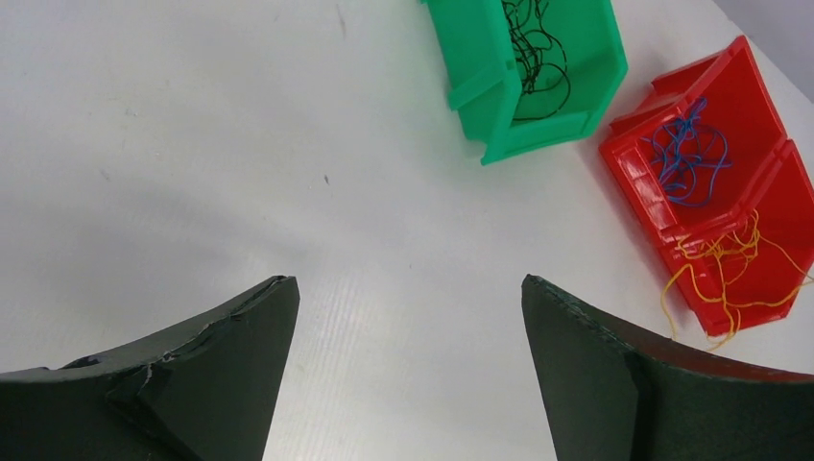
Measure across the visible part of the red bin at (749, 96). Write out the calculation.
Actual size ≈ 27.4 cm
Opposite edges: (667, 74), (767, 322)
Size in pixels = sqrt((767 - 667)^2 + (322 - 74)^2) = 267 px
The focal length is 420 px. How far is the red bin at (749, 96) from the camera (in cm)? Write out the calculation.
Distance from the camera = focal length * actual size / size in pixels = 420 * 27.4 / 267 = 43.1 cm
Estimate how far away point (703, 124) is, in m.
0.463
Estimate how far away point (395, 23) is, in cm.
33.1
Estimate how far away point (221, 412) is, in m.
0.091
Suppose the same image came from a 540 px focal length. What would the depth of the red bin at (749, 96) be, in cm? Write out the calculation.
Distance from the camera = focal length * actual size / size in pixels = 540 * 27.4 / 267 = 55.4 cm
